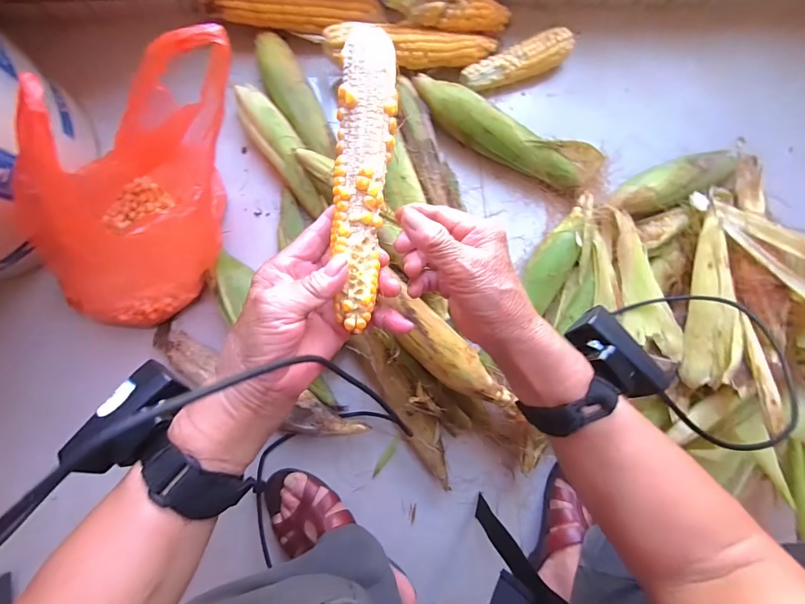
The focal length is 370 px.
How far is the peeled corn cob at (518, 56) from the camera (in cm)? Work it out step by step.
Endpoints: (463, 84), (573, 34)
True size ≈ 15.9 cm
Size in pixels = √((573 - 463)² + (84 - 34)²) = 121 px
Depth = focal length · true size / size in pixels = 370 · 15.9 / 121 = 48.6 cm
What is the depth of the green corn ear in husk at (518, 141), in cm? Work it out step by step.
Endpoints: (412, 81), (602, 170)
True size ≈ 27.0 cm
Size in pixels = √((602 - 412)² + (170 - 81)²) = 210 px
Depth = focal length · true size / size in pixels = 370 · 27.0 / 210 = 47.6 cm
